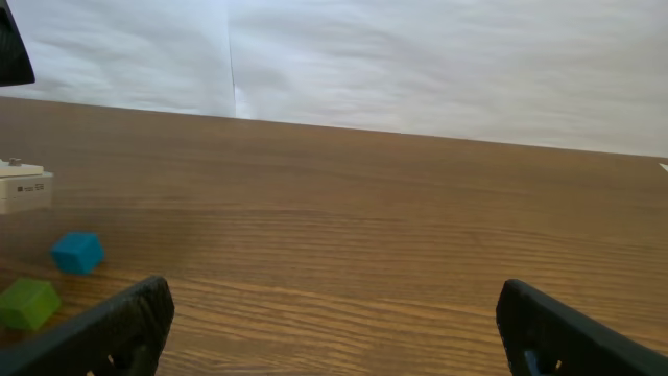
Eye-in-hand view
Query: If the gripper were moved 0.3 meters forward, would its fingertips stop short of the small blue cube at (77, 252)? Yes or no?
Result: no
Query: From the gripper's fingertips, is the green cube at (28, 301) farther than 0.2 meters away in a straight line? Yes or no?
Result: yes
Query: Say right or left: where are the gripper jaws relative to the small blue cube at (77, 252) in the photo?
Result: right
